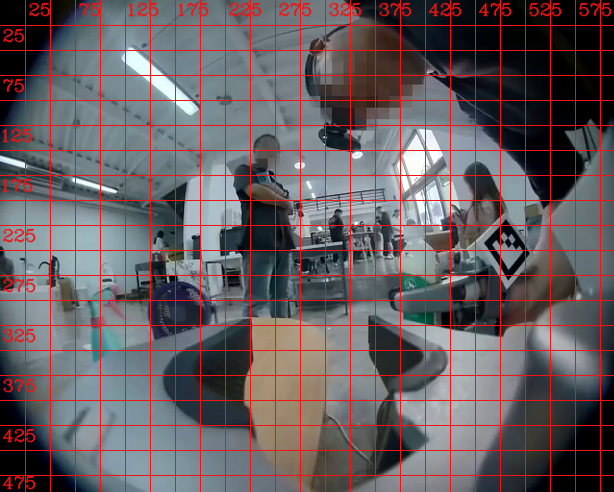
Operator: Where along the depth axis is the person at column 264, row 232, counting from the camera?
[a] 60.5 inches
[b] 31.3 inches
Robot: b
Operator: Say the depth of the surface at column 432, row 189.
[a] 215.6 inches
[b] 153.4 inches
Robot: b
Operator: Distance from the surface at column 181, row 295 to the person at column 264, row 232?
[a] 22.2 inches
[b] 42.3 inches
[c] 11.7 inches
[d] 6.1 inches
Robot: a
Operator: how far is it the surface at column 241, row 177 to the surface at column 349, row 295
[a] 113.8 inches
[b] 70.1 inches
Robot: b
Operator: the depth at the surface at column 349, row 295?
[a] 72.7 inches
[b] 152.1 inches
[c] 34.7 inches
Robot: a
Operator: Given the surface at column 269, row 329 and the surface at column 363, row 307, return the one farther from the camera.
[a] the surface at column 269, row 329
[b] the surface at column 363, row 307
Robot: b
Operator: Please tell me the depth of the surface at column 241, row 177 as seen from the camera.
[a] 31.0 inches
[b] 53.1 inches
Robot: a
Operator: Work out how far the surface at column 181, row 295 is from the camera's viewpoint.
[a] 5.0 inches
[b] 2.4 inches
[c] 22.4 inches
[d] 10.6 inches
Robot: d
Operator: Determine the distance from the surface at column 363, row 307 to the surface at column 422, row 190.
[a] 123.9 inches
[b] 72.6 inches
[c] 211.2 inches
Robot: c
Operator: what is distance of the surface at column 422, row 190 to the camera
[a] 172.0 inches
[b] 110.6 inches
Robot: a
